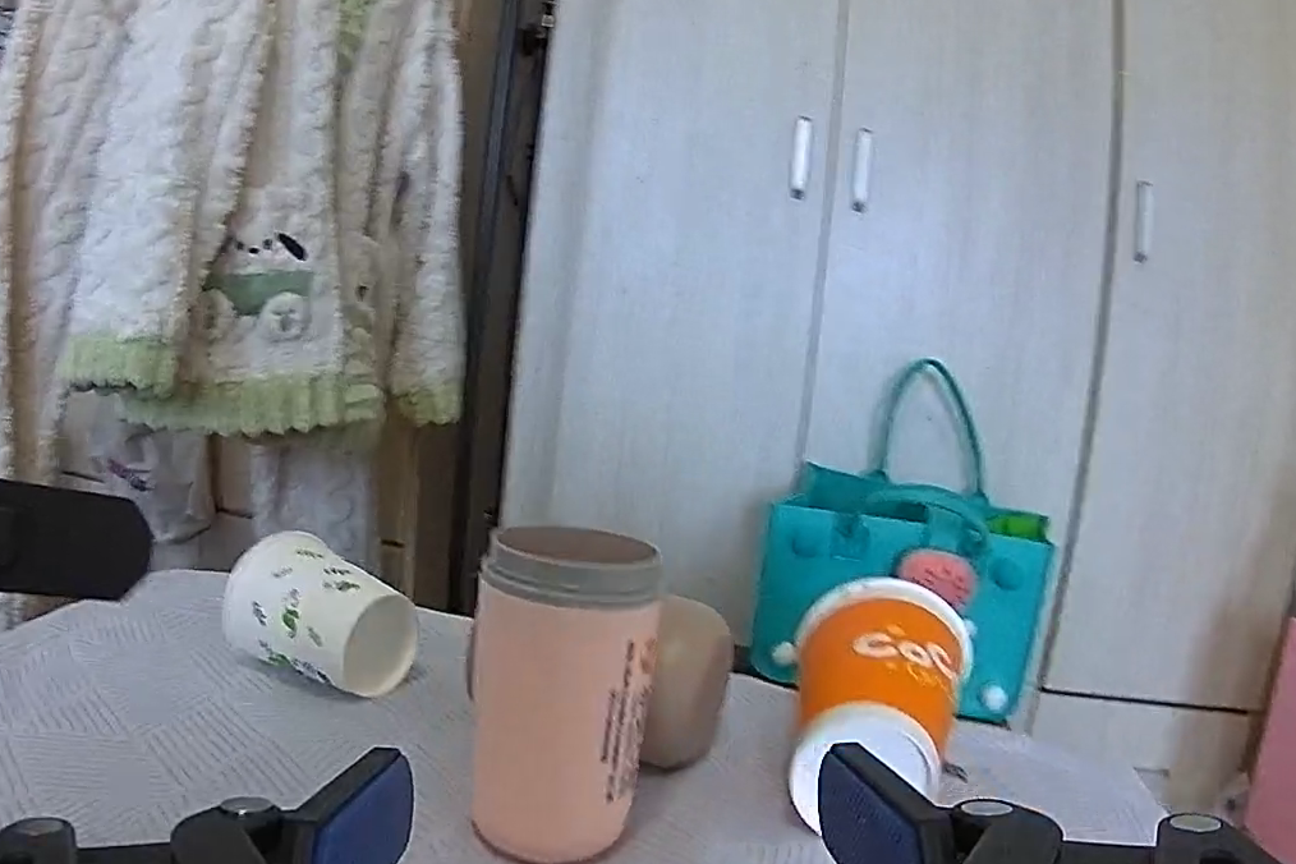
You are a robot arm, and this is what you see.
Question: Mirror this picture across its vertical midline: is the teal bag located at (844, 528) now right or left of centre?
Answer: left

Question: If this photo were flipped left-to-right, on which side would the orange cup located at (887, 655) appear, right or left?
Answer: left

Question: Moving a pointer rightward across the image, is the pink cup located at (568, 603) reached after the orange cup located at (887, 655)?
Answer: no

